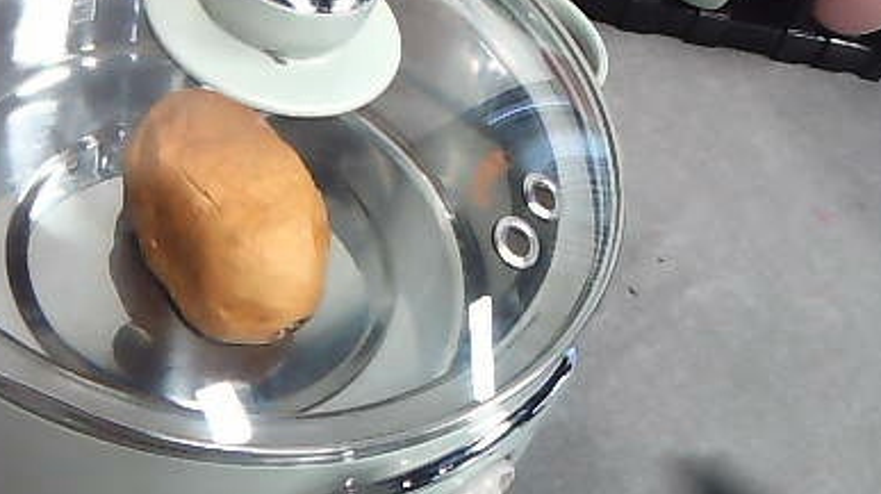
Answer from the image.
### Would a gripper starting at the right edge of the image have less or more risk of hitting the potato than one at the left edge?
less

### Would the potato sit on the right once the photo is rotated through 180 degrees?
yes

